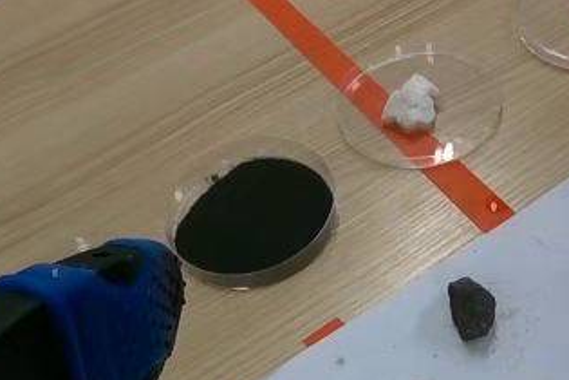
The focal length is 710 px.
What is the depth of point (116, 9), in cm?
48.3
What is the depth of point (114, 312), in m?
0.095
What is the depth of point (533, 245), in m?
0.343
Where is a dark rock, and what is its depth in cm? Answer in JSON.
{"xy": [472, 303], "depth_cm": 30.8}
